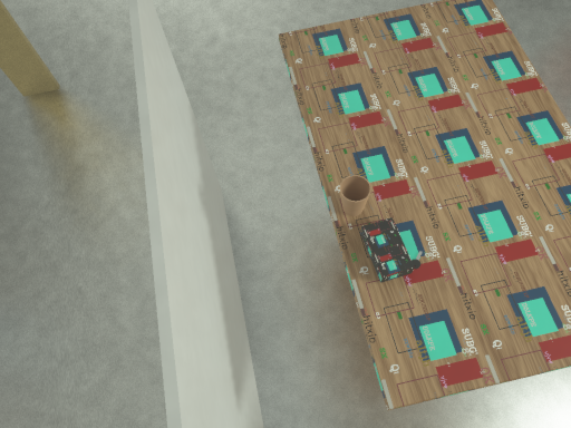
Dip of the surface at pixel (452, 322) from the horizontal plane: 0 deg
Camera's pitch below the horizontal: 63 deg
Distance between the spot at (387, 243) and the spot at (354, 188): 16.4 cm
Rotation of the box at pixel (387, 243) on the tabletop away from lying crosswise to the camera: 74 deg
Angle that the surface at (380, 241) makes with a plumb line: 90 deg
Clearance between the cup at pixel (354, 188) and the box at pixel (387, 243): 4.4 cm
